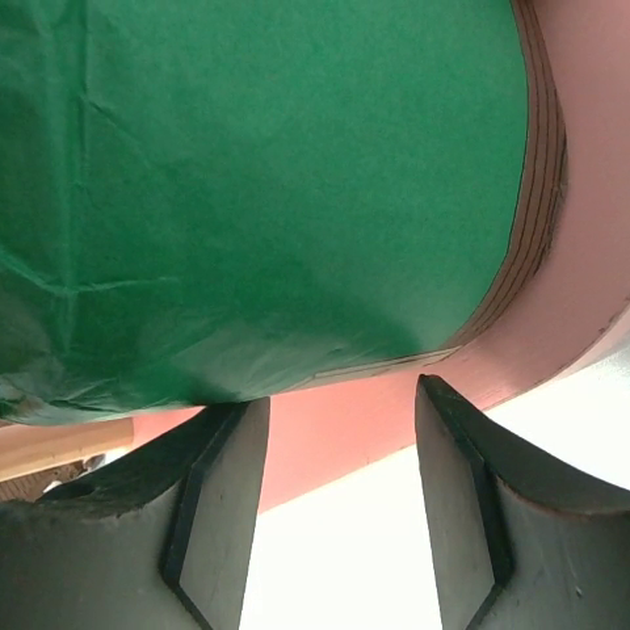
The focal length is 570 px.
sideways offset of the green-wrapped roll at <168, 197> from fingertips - left 0.02 meters
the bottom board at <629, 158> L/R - right
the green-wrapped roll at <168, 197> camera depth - 0.08 meters
